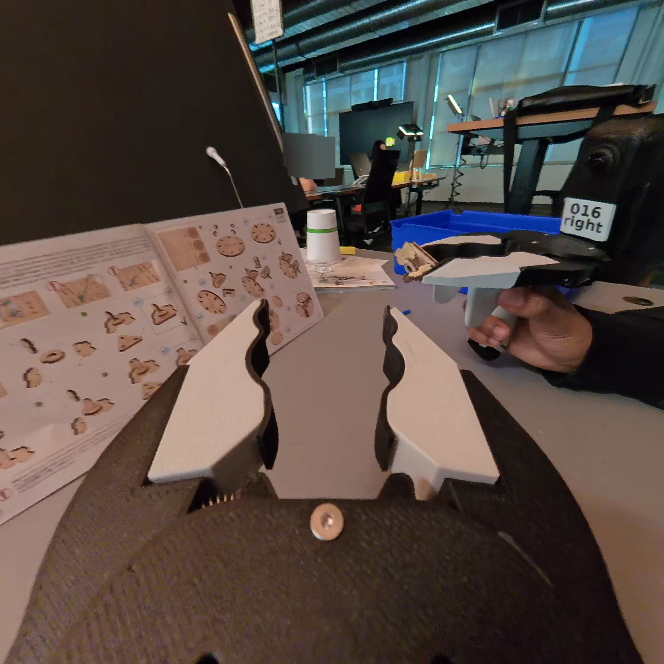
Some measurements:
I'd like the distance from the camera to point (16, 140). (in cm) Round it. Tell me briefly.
Point (16, 140) sits 21 cm from the camera.
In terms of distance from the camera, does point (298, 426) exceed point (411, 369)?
Yes.
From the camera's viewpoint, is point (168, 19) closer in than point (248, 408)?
No.
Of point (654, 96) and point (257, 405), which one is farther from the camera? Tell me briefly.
Comparing point (257, 405) with point (654, 96), the object at greater depth is point (654, 96).
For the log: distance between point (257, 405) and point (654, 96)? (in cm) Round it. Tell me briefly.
Measured point to point, point (257, 405) and point (654, 96) are 658 cm apart.
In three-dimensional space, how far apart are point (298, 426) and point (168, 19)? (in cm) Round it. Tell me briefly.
The straight-line distance between point (298, 426) and point (168, 19) is 45 cm.
